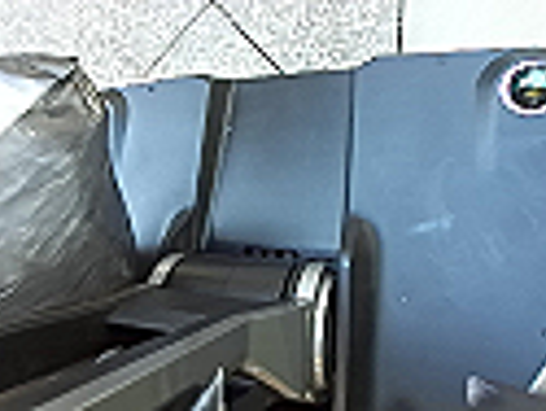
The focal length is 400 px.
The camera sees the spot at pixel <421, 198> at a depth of 40 cm.
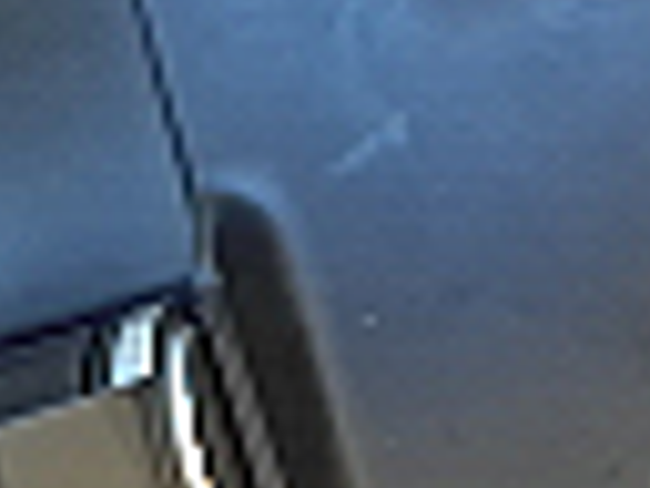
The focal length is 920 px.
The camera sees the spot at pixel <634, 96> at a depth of 40 cm.
